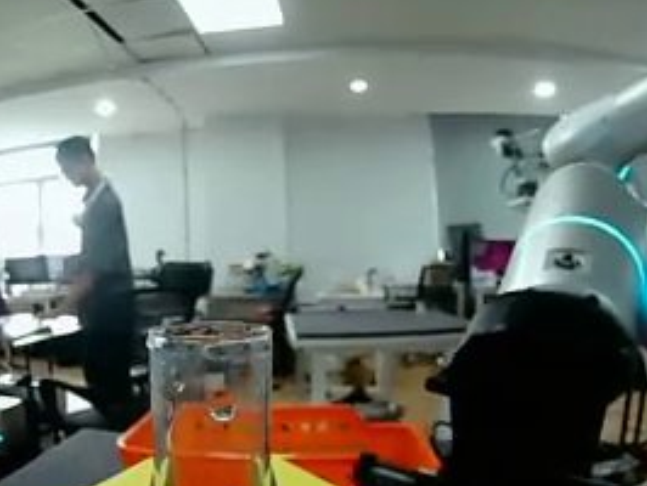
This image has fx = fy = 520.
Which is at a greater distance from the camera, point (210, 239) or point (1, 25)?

point (210, 239)

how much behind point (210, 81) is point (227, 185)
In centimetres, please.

112 cm

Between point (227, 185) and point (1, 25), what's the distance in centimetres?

295 cm

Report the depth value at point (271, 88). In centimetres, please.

452 cm

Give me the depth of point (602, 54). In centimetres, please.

382 cm

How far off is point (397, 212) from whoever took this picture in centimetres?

538 cm

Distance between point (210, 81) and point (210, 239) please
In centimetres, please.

174 cm

